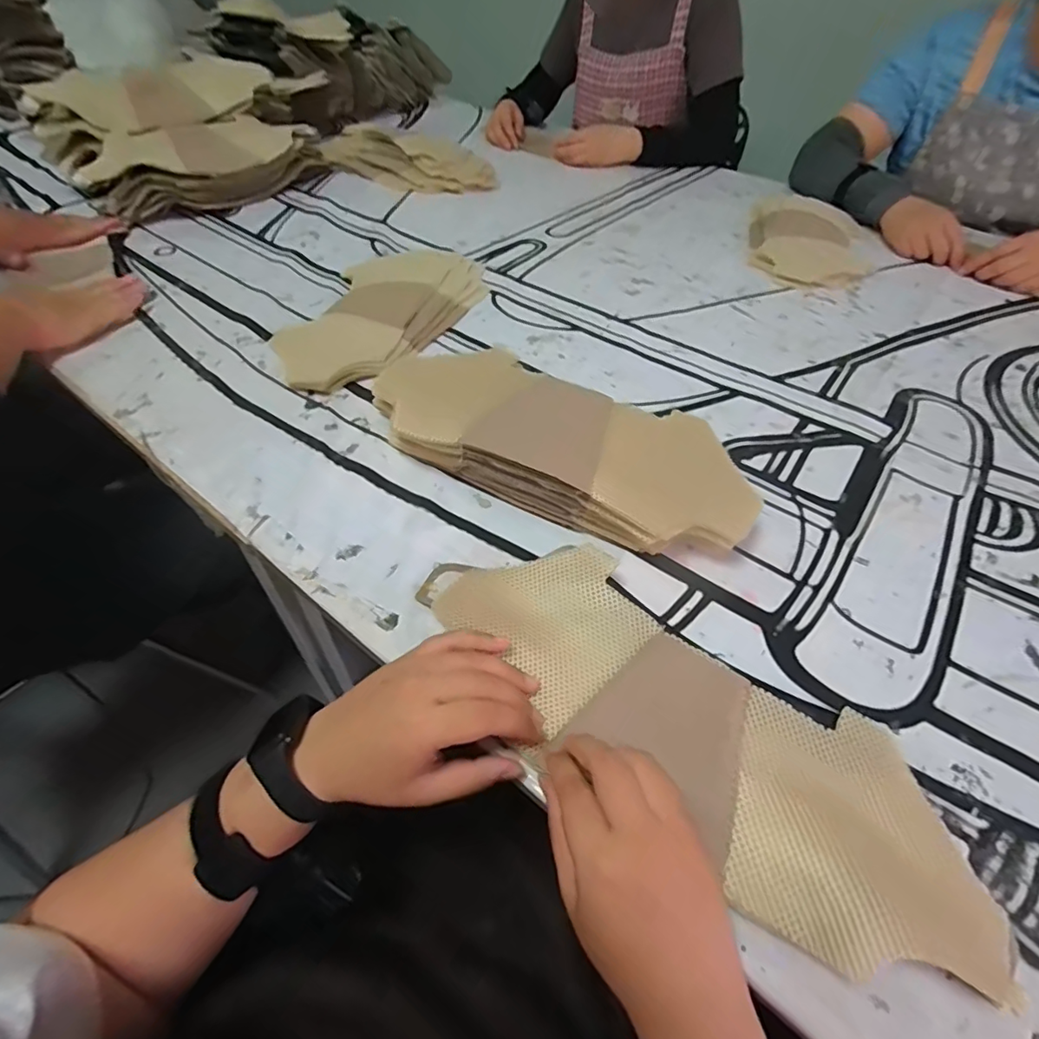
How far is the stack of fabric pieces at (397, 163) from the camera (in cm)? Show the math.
Opposite edges: (320, 143), (496, 182)
Physical span ≈ 32.7 cm
Span in pixels = √((496 − 320)² + (182 − 143)²) = 180 px
Focal length ≈ 540 px
Distance = focal length × physical span ÷ span in pixels = 540 × 32.7 ÷ 180 = 98.1 cm
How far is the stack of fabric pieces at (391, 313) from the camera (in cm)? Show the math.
Opposite edges: (283, 378), (479, 265)
Physical span ≈ 27.7 cm
Span in pixels = √((479 − 283)² + (378 − 265)²) = 226 px
Distance = focal length × physical span ÷ span in pixels = 540 × 27.7 ÷ 226 = 66.2 cm
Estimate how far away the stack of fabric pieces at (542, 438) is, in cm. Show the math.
Opposite edges: (374, 382), (758, 516)
Physical span ≈ 35.8 cm
Span in pixels = √((758 − 374)² + (516 − 382)²) = 407 px
Distance = focal length × physical span ÷ span in pixels = 540 × 35.8 ÷ 407 = 47.5 cm
